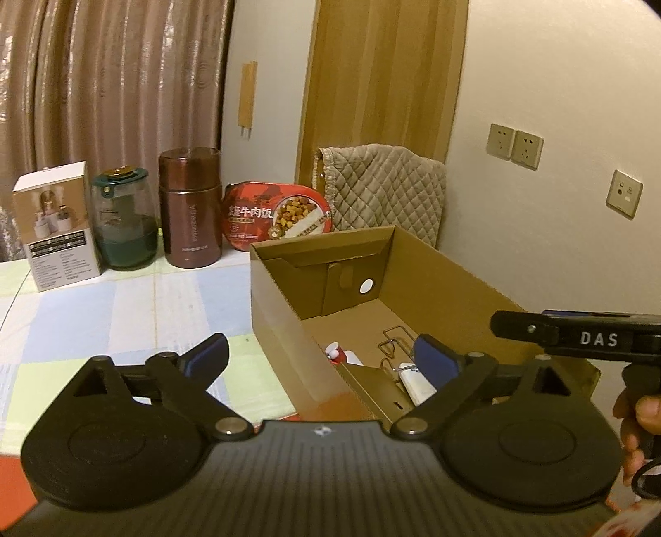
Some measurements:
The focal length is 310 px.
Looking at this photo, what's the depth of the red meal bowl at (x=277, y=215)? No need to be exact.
Roughly 557 mm.
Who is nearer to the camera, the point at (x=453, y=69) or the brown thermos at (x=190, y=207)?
The brown thermos at (x=190, y=207).
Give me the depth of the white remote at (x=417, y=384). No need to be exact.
Roughly 306 mm.
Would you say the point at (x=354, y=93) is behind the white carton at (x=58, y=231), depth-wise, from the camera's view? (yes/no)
Yes.
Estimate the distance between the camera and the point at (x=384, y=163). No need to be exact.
Roughly 704 mm.
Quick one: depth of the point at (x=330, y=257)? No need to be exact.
Roughly 391 mm.
